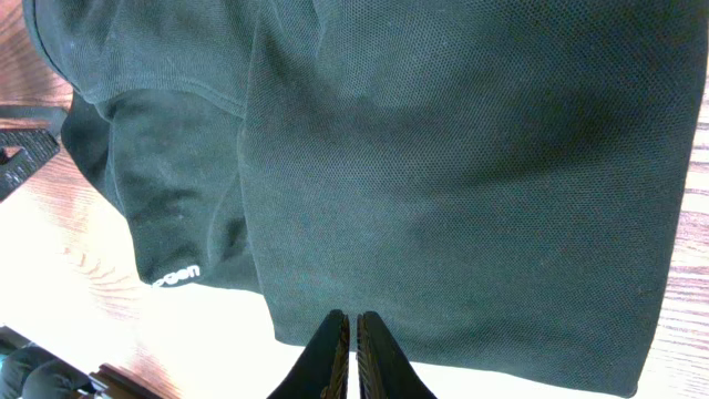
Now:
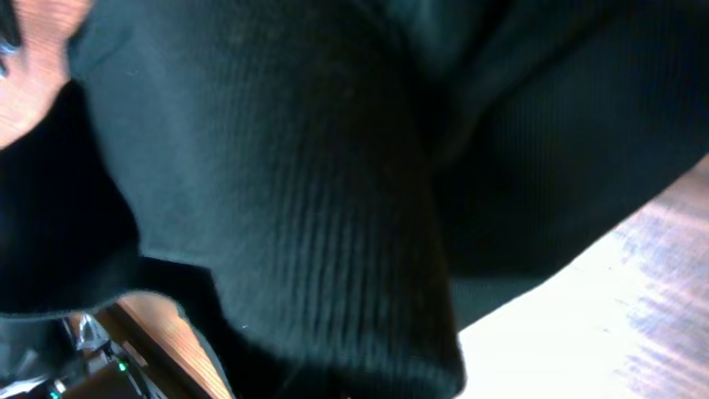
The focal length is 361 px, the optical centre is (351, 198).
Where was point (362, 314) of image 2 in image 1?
moved
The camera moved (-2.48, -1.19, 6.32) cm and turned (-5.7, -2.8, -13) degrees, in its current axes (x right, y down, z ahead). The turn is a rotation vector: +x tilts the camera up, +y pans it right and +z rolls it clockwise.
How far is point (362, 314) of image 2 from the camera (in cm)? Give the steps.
In image 1: it moved, so can't triangulate
Depth by eye ≈ 7.2 cm
